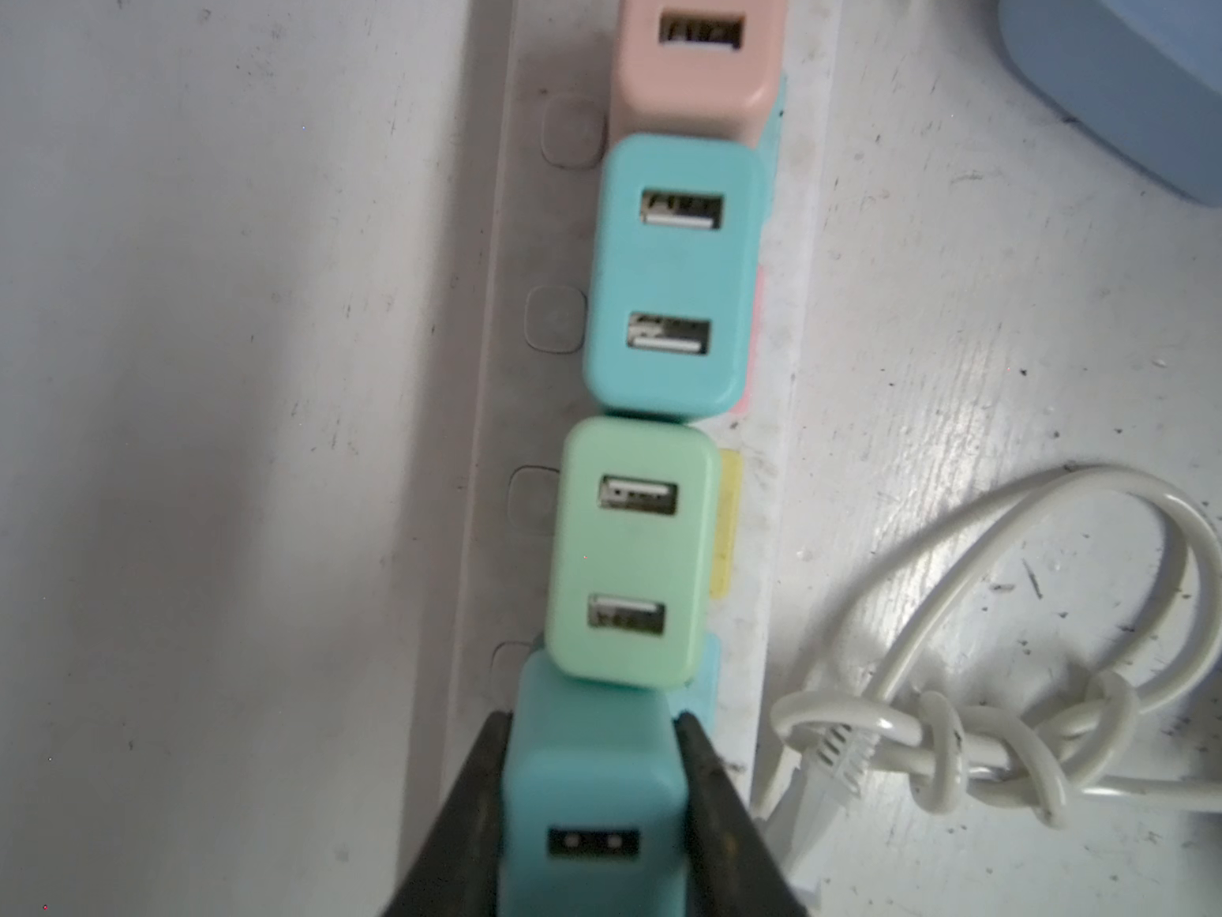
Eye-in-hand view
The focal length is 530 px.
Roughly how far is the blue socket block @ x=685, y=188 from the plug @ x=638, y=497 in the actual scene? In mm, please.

~46 mm

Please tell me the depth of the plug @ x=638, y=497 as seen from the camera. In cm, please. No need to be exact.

~9 cm

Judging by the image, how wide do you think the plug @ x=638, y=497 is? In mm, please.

~25 mm

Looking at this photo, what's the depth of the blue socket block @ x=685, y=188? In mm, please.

~82 mm

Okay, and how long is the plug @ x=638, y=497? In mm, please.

~39 mm

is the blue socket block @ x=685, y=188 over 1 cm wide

yes

